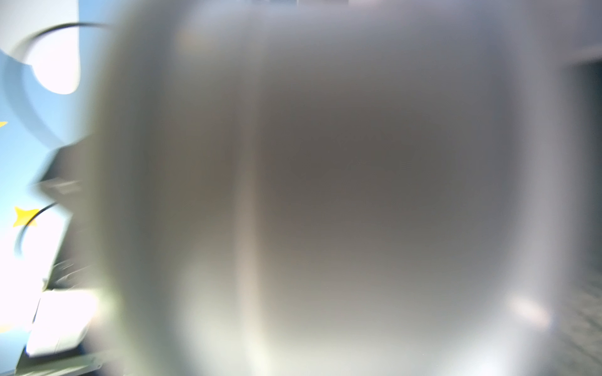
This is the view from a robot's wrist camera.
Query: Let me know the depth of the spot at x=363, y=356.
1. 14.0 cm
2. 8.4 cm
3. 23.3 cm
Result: 1
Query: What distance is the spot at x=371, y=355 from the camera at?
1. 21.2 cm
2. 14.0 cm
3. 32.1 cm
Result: 2
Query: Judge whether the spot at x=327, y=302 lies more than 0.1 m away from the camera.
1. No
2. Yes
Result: 2
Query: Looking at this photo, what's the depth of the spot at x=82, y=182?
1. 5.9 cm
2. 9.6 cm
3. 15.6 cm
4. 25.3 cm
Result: 3
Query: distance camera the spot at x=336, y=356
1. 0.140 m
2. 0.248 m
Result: 1
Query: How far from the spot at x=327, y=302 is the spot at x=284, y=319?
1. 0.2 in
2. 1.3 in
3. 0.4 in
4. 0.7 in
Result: 2
